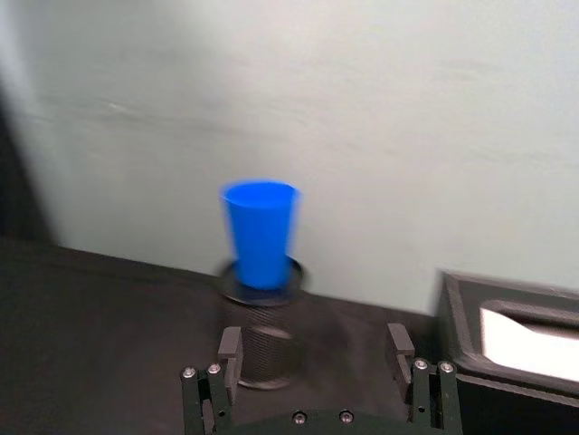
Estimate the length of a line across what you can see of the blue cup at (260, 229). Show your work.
True span ≈ 9.7 cm
Edge pixels: (260, 180), (260, 289)
Span in the image = 289 - 180 = 109 px
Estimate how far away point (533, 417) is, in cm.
23.2
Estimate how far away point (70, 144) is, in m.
0.841
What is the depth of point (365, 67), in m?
0.617
